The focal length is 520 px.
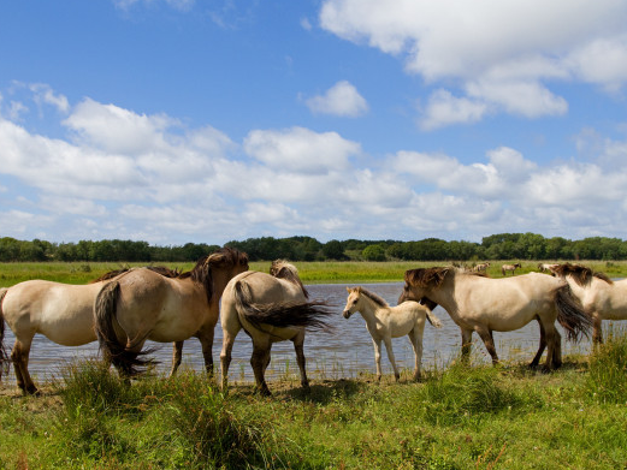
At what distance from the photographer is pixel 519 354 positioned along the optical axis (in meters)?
11.2

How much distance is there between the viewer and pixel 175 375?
563cm

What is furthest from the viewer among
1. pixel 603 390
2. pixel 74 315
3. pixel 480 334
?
pixel 480 334

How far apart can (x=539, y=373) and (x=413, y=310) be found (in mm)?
2286

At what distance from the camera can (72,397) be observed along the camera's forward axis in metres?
5.18

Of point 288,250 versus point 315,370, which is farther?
point 288,250

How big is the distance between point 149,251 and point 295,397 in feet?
161

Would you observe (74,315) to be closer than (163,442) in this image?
No

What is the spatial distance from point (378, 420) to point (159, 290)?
3.35 m

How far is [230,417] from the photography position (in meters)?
4.34

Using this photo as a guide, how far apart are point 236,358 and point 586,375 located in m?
6.53

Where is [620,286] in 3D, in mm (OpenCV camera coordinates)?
(5803, 983, 9858)

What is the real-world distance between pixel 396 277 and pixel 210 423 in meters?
35.6

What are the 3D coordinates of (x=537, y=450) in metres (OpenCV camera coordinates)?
(2.05, 1.98, 4.78)

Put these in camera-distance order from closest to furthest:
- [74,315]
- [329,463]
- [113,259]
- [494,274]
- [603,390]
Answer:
[329,463] → [603,390] → [74,315] → [494,274] → [113,259]

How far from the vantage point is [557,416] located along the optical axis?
18.5ft

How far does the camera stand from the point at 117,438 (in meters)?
4.63

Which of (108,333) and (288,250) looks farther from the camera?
(288,250)

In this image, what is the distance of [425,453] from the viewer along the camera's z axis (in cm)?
459

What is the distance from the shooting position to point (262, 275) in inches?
287

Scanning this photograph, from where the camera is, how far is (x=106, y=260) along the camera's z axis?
173 feet

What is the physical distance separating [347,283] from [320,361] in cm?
2337

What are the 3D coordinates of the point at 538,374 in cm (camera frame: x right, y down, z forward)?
(360, 223, 833)
